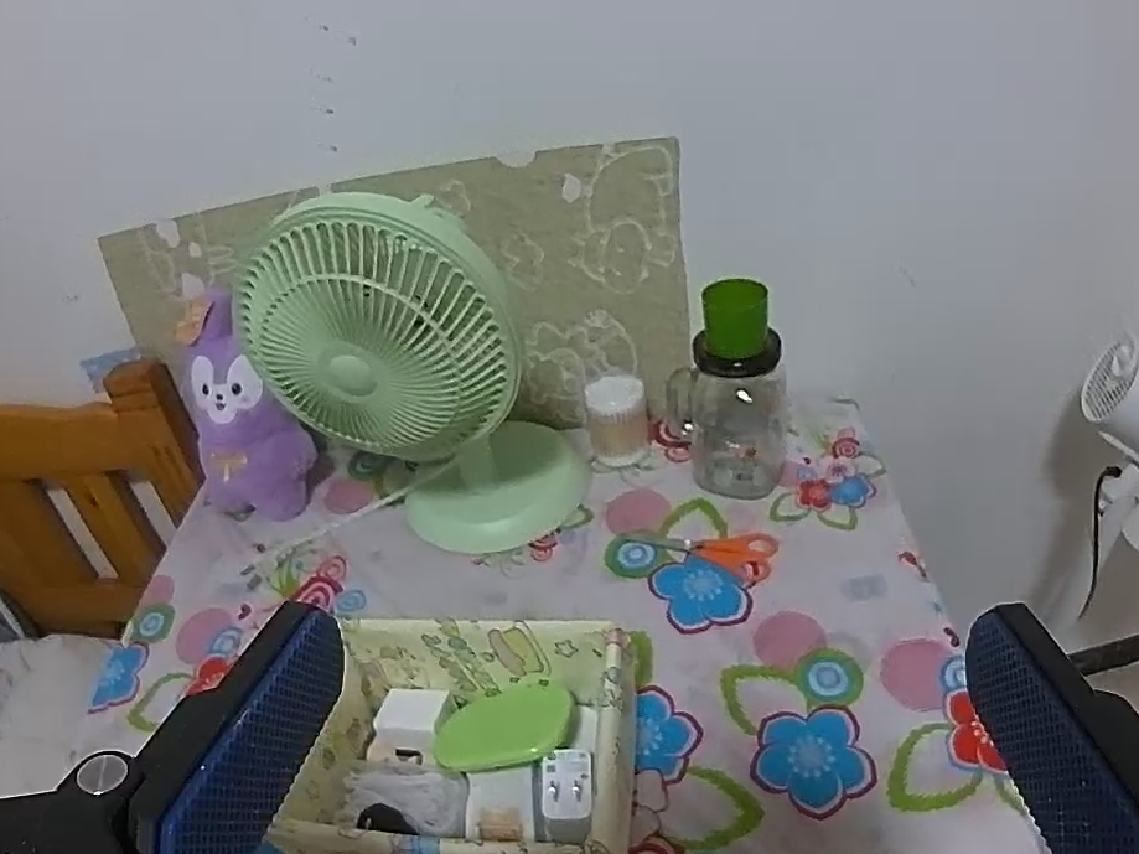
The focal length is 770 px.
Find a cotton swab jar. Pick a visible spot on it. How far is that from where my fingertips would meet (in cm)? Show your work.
Where the fingertips would meet: pixel (659, 604), depth ~ 12.9 cm
Cotton swab jar: pixel (616, 419), depth ~ 68.6 cm
Ahead = object depth - fingertip depth = 68.6 - 12.9 = 55.7 cm
Right of the fingertips ~ -3.4 cm
Down from the fingertips ~ -1.4 cm
Straight-line distance = sqrt(ahead**2 + right**2 + down**2) = sqrt(55.7**2 + (-3.4)**2 + (-1.4)**2) = 55.8 cm
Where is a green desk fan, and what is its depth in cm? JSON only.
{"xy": [399, 351], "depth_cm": 47.3}
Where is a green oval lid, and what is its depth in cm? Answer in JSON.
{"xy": [507, 726], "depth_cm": 42.7}
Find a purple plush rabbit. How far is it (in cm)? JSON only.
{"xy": [244, 419], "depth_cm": 64.2}
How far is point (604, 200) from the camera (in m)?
0.663
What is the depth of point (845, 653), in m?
0.515
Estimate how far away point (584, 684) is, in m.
0.460
